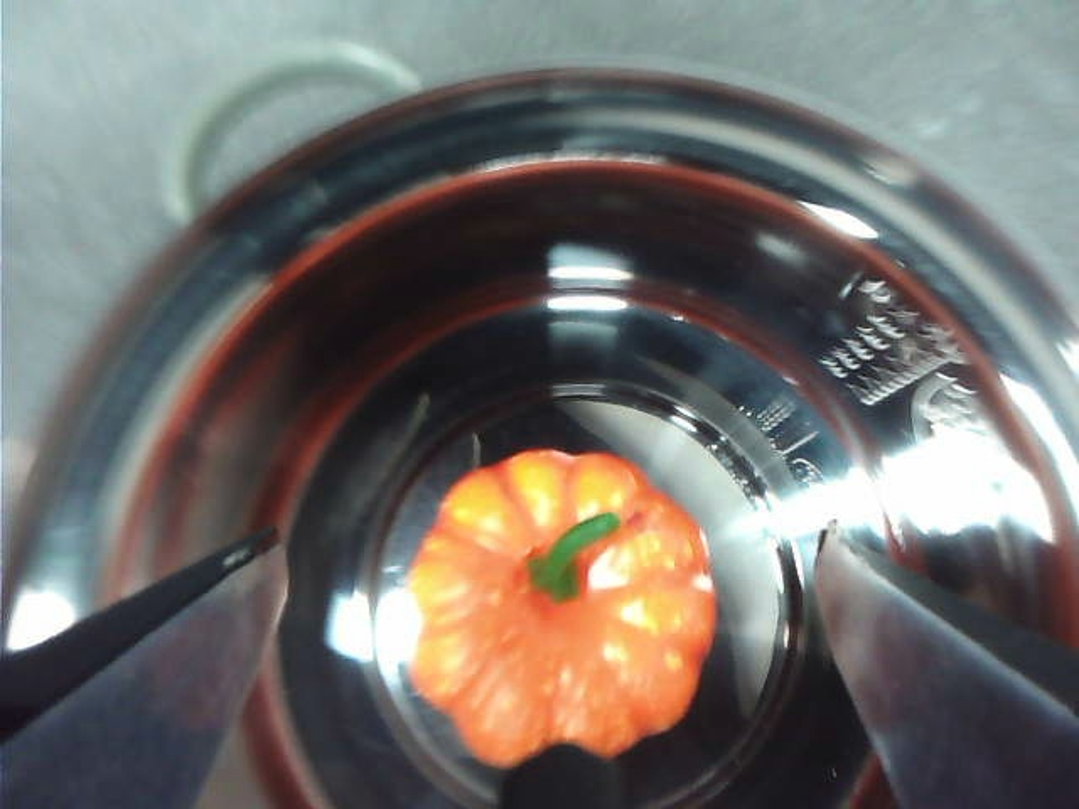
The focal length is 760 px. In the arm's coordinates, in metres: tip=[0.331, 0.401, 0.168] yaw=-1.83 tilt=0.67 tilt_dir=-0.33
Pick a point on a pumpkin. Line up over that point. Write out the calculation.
Pumpkin: at (562, 604)
Going straight down, the gripper lands at: (545, 561)
Offset right in the picture ~ 0.005 m
Offset up in the picture ~ -0.008 m
Picture right, in the arm's axes = (cos(yaw), sin(yaw)) = (cos(-1.83), sin(-1.83)) = (-0.256, -0.967)
Picture up, in the arm's axes = (-sin(yaw), cos(yaw)) = (0.967, -0.256)
Move = offset right * picture right + offset up * picture up = 0.005 * (-0.256, -0.967) + (-0.008) * (0.967, -0.256) = (-0.009, -0.003) m
New position = tip + move = (0.331, 0.401) + (-0.009, -0.003) = (0.322, 0.398) m
Length of the move = sqrt((-0.009)**2 + (-0.003)**2) = 0.009 m
Lined up before the move (within 0.02 m)? 0.009 < 0.02, so yes
